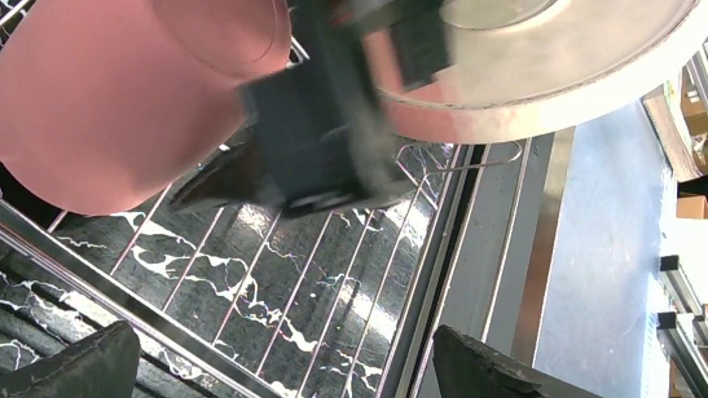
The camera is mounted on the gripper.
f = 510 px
Is the pink cup at x=110, y=94 at a distance of less than 7 in from the tips of the gripper fingers? True or false?
true
